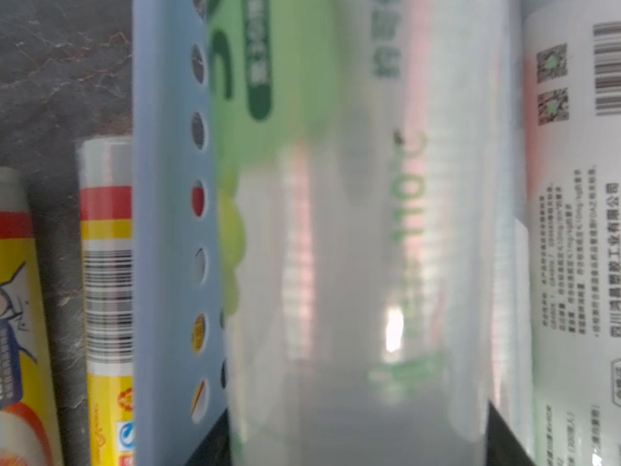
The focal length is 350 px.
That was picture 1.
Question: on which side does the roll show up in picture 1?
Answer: right

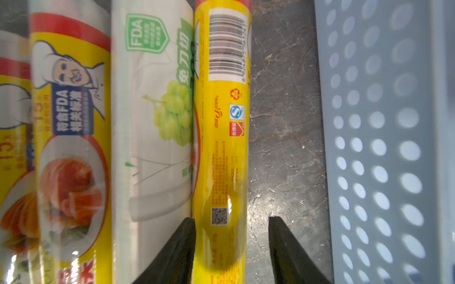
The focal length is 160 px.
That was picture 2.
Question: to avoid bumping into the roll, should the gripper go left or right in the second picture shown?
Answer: right

